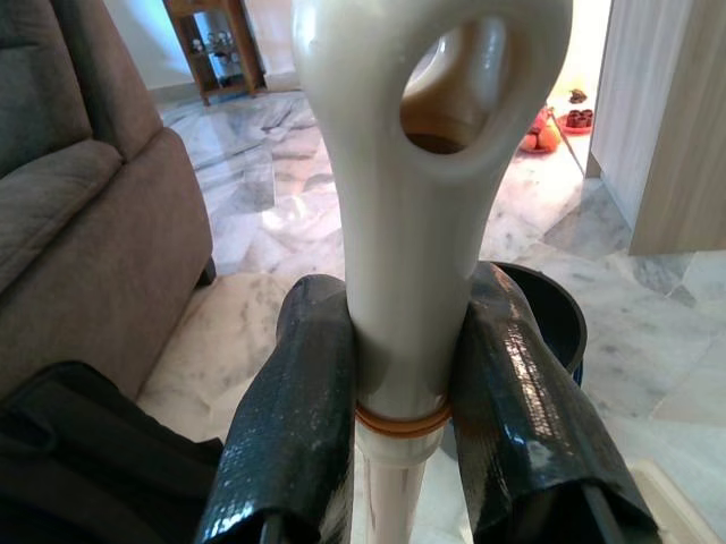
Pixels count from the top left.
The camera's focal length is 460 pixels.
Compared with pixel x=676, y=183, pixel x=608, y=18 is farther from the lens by nineteen centimetres.
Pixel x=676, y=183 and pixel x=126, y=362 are one hundred nineteen centimetres apart.
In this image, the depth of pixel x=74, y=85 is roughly eighty-eight centimetres.
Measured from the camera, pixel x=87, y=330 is eighty-three centimetres away.
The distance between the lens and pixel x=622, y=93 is one hundred eleven centimetres.
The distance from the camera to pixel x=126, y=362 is ninety-one centimetres.
